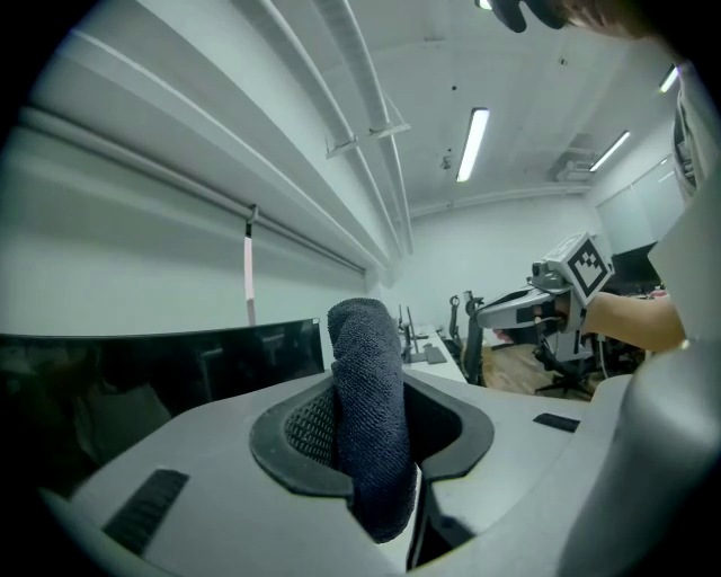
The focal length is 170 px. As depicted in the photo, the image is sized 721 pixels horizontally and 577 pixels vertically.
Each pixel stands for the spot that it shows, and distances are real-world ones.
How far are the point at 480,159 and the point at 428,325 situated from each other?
3.029 m

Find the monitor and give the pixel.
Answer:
(148, 366)

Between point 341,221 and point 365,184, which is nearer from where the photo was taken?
point 365,184

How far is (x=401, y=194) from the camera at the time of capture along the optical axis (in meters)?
1.246

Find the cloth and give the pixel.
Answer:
(368, 411)

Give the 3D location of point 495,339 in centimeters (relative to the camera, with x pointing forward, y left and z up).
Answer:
(264.4, -240.9, -97.2)

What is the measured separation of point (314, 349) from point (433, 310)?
117.78 inches

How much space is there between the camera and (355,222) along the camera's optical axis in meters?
1.535

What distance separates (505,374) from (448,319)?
4.378 ft

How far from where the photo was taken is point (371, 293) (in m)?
2.398

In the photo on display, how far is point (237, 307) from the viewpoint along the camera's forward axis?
2.012ft

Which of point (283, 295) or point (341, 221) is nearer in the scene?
point (283, 295)

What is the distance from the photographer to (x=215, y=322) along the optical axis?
0.507 meters

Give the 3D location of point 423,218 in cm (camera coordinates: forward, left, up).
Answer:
(322.7, -117.7, 141.2)

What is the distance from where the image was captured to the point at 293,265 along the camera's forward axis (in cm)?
103.8

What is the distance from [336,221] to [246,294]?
39.64 inches

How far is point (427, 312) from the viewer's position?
3055 mm

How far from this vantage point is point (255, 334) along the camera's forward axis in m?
0.246

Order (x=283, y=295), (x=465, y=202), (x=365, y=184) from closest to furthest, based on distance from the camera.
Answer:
(x=283, y=295) → (x=365, y=184) → (x=465, y=202)
